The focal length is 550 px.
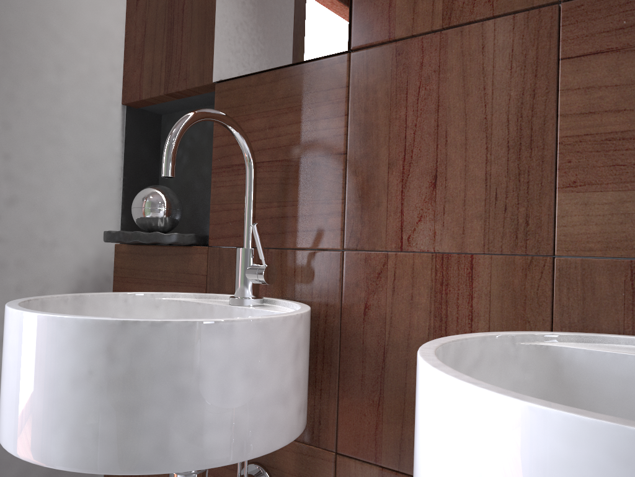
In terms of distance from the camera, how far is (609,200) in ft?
2.11

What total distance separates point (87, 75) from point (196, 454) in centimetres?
91

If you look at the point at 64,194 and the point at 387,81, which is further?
the point at 64,194

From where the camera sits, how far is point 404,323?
80cm

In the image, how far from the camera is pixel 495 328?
0.72 m

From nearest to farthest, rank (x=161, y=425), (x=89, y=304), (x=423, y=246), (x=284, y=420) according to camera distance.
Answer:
1. (x=161, y=425)
2. (x=284, y=420)
3. (x=423, y=246)
4. (x=89, y=304)

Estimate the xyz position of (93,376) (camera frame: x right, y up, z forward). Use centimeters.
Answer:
(-24, -15, 59)

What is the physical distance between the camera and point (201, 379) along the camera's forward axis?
61 centimetres

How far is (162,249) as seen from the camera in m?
1.14

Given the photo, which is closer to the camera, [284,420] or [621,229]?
[621,229]

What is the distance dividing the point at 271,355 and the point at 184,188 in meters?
0.72

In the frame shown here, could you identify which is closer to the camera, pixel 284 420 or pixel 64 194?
pixel 284 420

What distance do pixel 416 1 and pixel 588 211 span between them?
1.29ft

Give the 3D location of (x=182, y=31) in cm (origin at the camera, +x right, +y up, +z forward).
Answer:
(-28, 43, 114)

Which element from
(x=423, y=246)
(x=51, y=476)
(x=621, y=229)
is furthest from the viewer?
(x=51, y=476)

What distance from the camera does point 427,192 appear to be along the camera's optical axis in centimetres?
79

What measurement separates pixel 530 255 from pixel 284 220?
0.41m

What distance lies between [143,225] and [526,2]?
31.1 inches

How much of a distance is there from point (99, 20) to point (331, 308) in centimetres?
85

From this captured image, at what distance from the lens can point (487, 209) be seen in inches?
28.9

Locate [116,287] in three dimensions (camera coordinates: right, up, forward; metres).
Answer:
(-0.45, -0.11, 1.24)

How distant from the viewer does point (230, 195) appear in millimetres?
1031

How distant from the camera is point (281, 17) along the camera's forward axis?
966 millimetres
